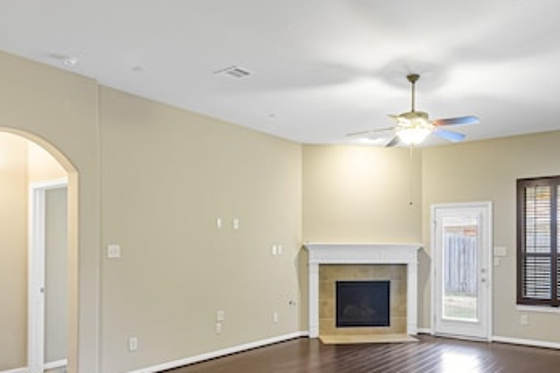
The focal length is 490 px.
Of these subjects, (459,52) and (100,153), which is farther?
(100,153)

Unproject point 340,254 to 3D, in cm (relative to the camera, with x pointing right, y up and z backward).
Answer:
(95, -109, -755)

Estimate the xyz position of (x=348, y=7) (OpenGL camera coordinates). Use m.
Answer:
(0.47, 1.21, -3.47)

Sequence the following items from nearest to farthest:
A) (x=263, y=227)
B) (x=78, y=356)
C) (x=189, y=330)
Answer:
(x=78, y=356) → (x=189, y=330) → (x=263, y=227)

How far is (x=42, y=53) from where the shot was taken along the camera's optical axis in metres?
4.48

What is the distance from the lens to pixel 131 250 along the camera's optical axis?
17.4ft

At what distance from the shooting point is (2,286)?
538 cm

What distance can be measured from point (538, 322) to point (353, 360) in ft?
9.42

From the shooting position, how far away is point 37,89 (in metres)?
4.65

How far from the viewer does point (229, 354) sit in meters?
6.26

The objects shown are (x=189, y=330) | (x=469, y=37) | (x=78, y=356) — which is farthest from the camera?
(x=189, y=330)

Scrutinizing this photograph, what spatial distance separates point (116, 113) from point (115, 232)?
1.25m

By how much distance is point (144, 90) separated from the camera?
5.43m

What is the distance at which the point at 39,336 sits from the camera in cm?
549

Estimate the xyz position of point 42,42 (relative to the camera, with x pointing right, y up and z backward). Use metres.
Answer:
(-1.92, 1.15, -4.24)

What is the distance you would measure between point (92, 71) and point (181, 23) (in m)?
1.48

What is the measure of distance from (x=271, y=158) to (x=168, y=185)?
2.00m

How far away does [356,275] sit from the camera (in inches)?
301

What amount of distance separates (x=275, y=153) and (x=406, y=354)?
11.3 feet

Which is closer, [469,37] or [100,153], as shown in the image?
[469,37]

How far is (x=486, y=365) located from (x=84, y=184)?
4926 mm

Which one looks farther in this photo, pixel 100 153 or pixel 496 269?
pixel 496 269

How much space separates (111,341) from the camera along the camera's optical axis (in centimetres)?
500
